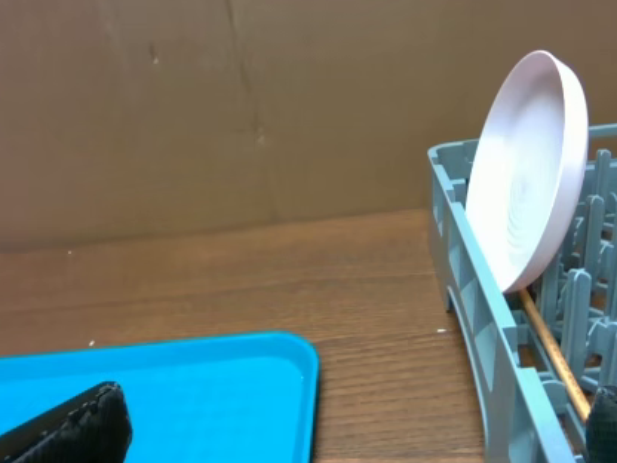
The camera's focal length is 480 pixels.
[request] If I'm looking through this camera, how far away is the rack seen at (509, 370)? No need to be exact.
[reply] roughly 211 millimetres
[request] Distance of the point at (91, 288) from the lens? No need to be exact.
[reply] roughly 582 millimetres
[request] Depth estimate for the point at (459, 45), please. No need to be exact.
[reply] roughly 531 millimetres
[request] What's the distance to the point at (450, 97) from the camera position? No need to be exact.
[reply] roughly 557 millimetres
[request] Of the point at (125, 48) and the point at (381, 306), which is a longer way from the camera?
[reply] the point at (125, 48)
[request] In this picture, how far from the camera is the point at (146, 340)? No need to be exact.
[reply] roughly 462 millimetres
